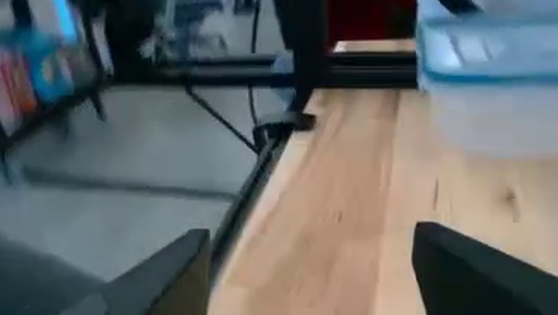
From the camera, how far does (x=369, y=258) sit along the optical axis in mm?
317

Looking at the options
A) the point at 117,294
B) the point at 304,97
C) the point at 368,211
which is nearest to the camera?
the point at 117,294

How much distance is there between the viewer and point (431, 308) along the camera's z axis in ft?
0.315

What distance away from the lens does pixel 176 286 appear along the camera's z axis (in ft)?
0.249

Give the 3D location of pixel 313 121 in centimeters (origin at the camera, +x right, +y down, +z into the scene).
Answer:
(3.5, -3.6, 50.7)

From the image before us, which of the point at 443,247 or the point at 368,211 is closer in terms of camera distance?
the point at 443,247

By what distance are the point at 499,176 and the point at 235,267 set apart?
0.218m

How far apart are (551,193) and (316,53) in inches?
11.44

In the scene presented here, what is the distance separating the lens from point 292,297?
0.295m

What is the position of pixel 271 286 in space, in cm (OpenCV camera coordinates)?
(-0.5, 8.1, 30.5)

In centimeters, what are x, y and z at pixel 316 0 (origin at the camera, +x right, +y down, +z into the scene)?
(4.0, -16.8, 53.1)

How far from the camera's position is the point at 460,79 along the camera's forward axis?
37.6cm

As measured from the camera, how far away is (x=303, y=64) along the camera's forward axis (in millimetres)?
565

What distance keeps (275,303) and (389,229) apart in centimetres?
10.1

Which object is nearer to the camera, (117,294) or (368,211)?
(117,294)

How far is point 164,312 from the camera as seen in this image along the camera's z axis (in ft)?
0.232

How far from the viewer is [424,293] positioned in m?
0.099

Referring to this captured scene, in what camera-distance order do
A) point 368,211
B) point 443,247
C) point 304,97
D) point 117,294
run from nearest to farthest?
point 117,294 → point 443,247 → point 368,211 → point 304,97

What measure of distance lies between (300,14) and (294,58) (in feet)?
0.162

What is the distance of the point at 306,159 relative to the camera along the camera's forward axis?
0.443 meters

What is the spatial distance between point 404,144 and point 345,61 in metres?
0.170

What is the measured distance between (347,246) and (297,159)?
131 millimetres
